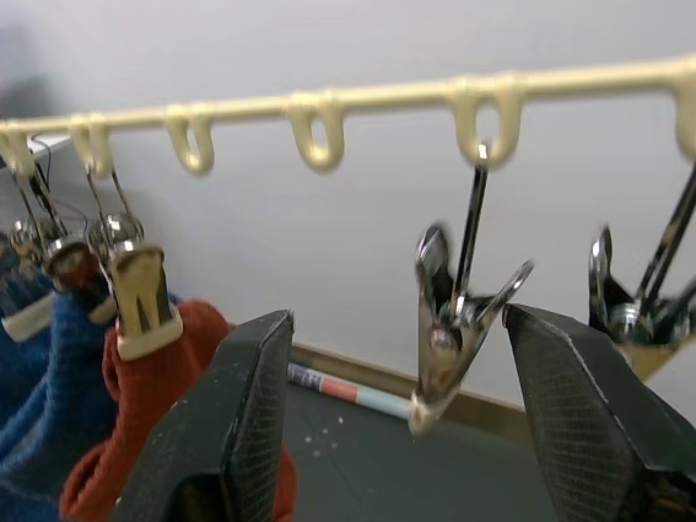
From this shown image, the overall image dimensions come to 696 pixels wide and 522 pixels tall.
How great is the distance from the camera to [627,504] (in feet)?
0.198

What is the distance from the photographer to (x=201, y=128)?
15.9 centimetres

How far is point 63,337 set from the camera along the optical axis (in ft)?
0.598

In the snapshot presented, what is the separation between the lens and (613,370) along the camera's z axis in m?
0.070

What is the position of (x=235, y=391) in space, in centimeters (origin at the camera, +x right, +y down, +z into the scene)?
(-1.7, 1.9, 7.0)

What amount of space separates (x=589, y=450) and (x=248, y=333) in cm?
5.9

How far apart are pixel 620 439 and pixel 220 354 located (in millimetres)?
61

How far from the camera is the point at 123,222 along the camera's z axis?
167 millimetres

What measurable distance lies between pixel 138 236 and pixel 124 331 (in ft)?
0.111

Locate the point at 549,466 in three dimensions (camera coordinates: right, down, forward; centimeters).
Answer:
(3.5, 3.6, 8.2)

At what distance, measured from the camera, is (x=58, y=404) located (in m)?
0.184

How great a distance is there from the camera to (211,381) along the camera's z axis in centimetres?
7.4

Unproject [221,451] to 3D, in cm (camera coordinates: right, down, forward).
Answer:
(-1.6, 2.4, 6.1)

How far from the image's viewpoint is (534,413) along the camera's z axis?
9.1 cm

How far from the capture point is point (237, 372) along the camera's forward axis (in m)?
0.074
